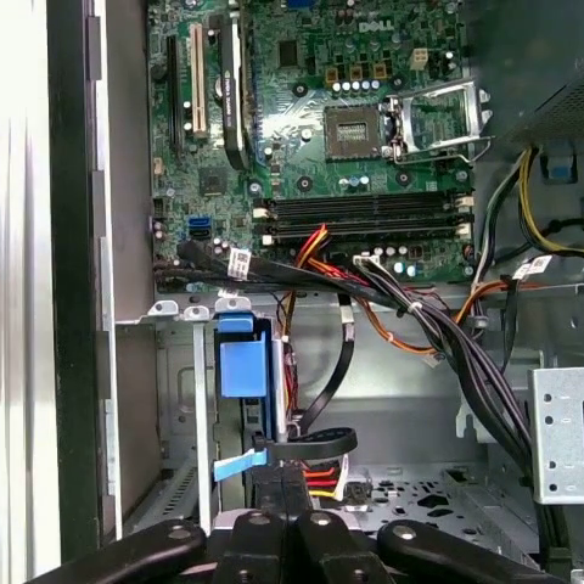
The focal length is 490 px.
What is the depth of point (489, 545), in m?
0.260
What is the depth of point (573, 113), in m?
0.287
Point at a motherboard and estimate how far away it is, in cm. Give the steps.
Location: (304, 114)
Edge pixels: (151, 141), (470, 141)
Span in pixels = 470 - 151 = 319 px
True span ≈ 23.9 cm
Distance from the camera = focal length · true span / span in pixels = 490 · 23.9 / 319 = 36.7 cm
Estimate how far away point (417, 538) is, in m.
0.105
